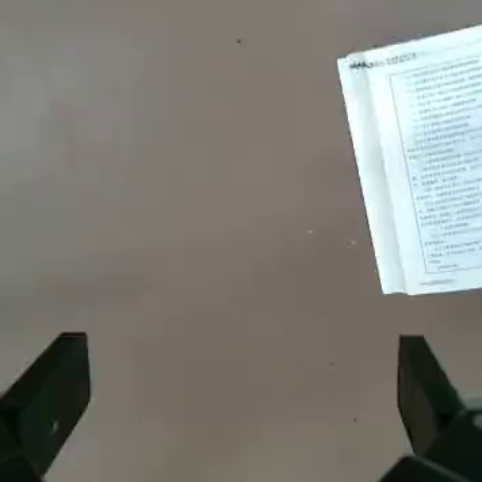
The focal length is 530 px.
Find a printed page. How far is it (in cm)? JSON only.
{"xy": [439, 130], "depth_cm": 46.7}
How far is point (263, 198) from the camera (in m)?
0.509
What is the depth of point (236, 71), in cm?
48.6
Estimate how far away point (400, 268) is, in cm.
51.7
